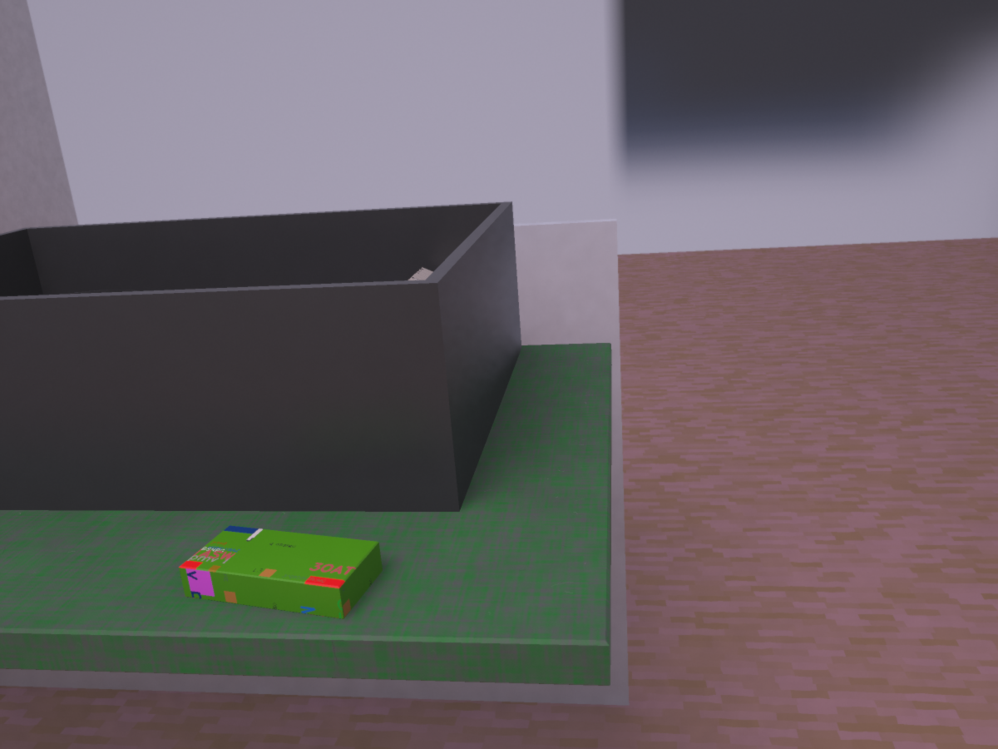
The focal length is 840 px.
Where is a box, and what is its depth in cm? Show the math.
Position in the image: (283, 571)
Edges: (186, 561), (373, 581)
Size in pixels = √((373 − 186)² + (581 − 561)²) = 188 px
True size ≈ 11.8 cm
Distance = focal length × true size / size in pixels = 840 × 11.8 / 188 = 52.7 cm
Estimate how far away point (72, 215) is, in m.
5.471
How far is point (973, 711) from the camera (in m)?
1.363
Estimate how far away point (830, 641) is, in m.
1.556
